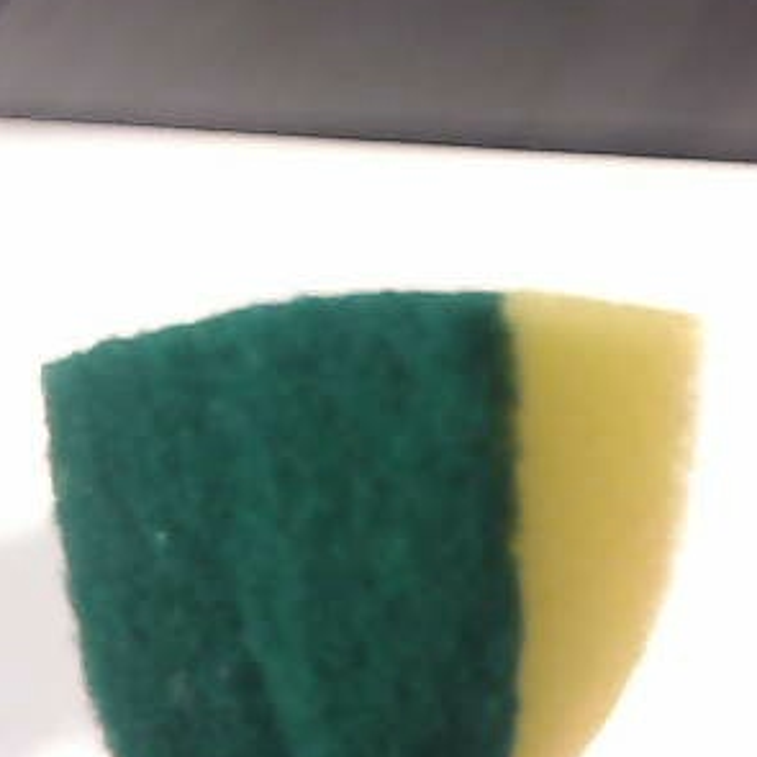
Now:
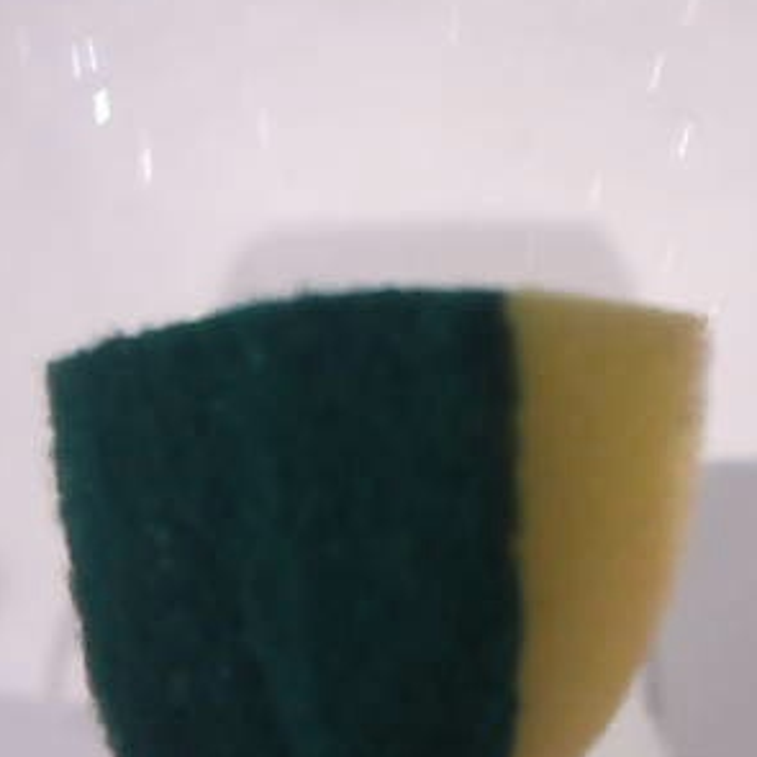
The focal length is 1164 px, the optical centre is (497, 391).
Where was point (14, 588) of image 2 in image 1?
[74, 672]
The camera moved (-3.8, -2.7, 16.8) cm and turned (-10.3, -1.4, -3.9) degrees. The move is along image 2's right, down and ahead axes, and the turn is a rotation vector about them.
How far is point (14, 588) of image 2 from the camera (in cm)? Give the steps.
In image 1: (74, 672)
Lens distortion: small
With the camera's turn undone = (74, 672) rotated by (10.3, 1.4, 3.9) degrees = (105, 429)
Disparity in y = 429 - 588 = -159 px
Pixels from centre = 429 - 391 = 38 px
Depth = (focal length * move down - pixels from centre * move ahead) / disparity = (1164 * (-2.7) - 38 * 16.8) / (-159) = (-3142.8 - 638.4) / (-159) = -3781.2 / (-159) = 23.8 cm
